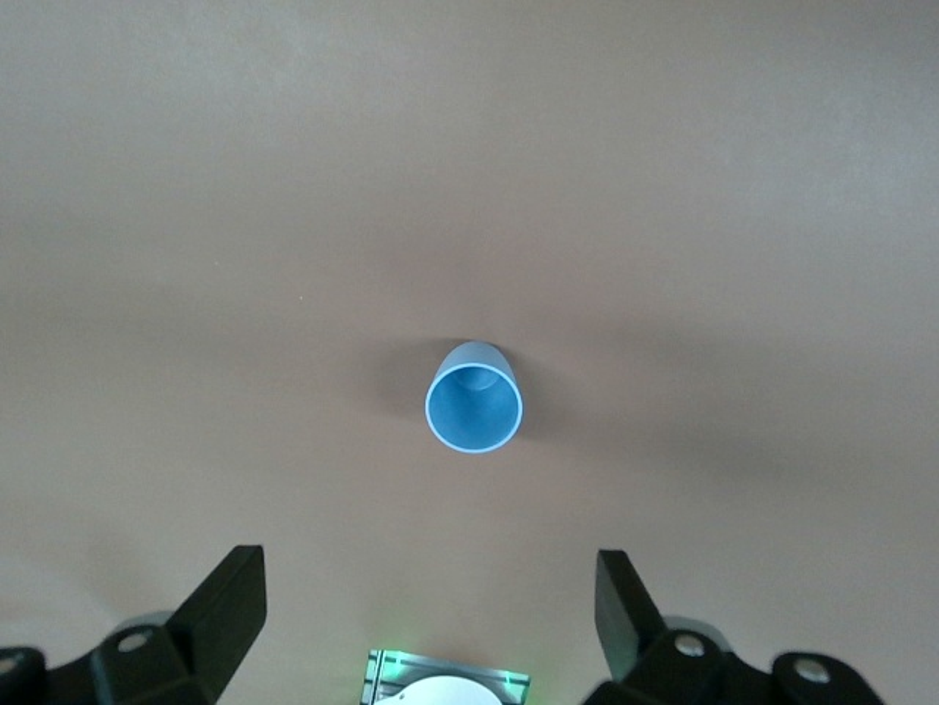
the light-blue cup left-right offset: Right: 1.6 cm
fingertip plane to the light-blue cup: 38.4 cm
